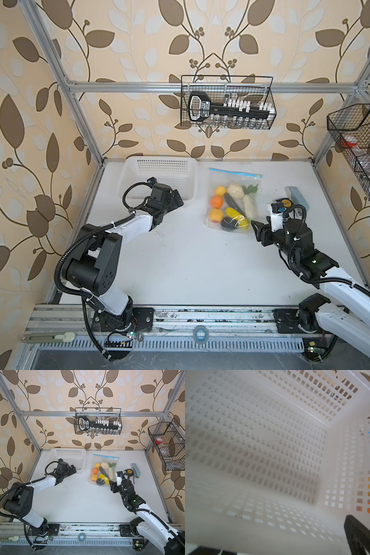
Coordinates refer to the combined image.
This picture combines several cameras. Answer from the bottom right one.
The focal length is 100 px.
### Depth-wise, which is further back, the spot at [226, 457] or the spot at [268, 419]? Answer in a sentence.
Out of the spot at [226, 457] and the spot at [268, 419], the one further from the camera is the spot at [268, 419].

### Is the separation between the white perforated basket at pixel [258, 450] and the camera under 10 in? Return a boolean.
True

### Is the spot at [247, 411] farther from the camera than the spot at [355, 499]? Return a boolean.
True

### Are the camera and the spot at [354, 386] more than 11 in apart? Return a boolean.
False

### Give me the depth of the spot at [232, 463]. No need to be exact. Answer in a sentence.
In this image, the depth of the spot at [232, 463] is roughly 7 in.

### camera to the spot at [287, 488] distance pls
No need to be exact. Answer in a sentence.
The image puts the spot at [287, 488] at a depth of 7 in.

### how far the white perforated basket at pixel [258, 450] from the spot at [287, 488]
No need to be exact. Answer in a sentence.
The vector from the white perforated basket at pixel [258, 450] to the spot at [287, 488] has a length of 3 in.

